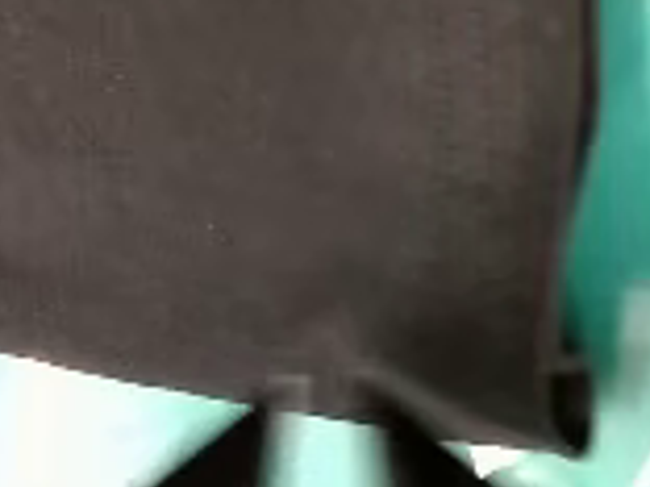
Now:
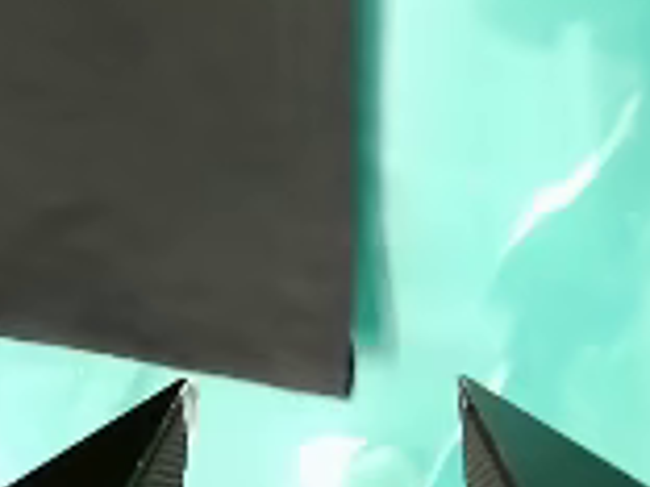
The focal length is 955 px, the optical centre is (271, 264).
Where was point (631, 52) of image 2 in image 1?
out of view
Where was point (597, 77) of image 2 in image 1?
out of view
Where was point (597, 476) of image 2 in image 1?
on the gripper
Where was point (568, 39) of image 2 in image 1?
out of view
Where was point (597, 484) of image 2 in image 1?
on the gripper
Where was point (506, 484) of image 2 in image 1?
on the gripper
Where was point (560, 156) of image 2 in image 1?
out of view
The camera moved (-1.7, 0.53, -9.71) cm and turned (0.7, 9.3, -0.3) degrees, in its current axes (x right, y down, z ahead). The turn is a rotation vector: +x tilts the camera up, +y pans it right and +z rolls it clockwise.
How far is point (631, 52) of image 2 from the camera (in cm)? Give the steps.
Same point in image 1: out of view, so can't triangulate
Estimated depth ≈ 23.1 cm
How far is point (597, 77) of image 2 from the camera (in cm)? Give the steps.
Same point in image 1: out of view, so can't triangulate
Estimated depth ≈ 23.6 cm
